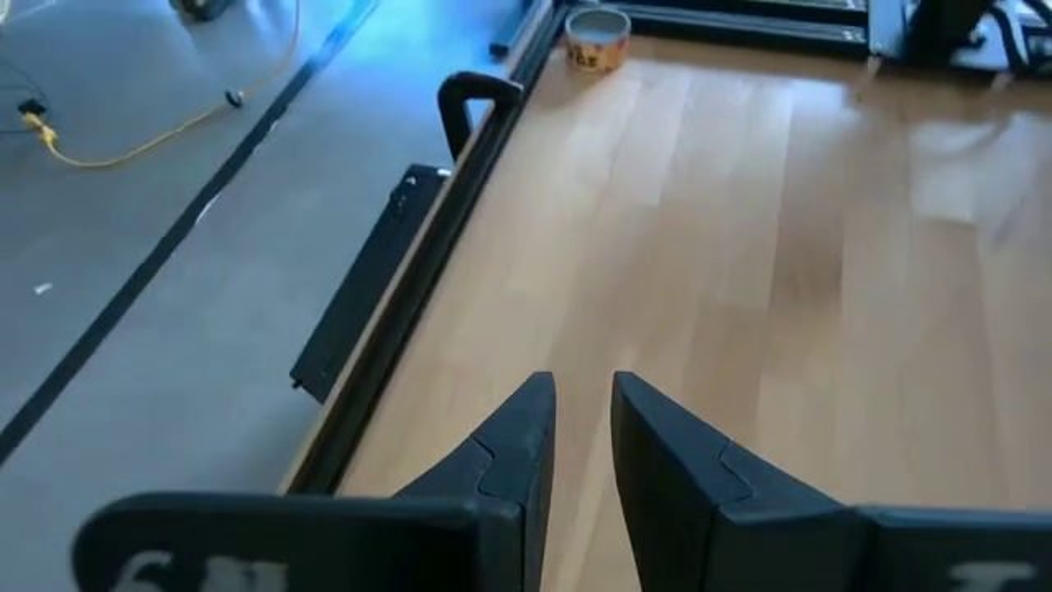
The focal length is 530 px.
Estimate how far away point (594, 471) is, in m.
0.33
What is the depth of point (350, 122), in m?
1.88
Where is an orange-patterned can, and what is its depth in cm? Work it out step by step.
Pixel: (604, 30)
Edge pixels: (566, 38), (628, 38)
Size in pixels = 628 - 566 = 62 px
Physical size ≈ 6.0 cm
Depth = focal length × physical size / size in pixels = 530 × 6.0 / 62 = 51.3 cm
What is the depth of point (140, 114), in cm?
200.3
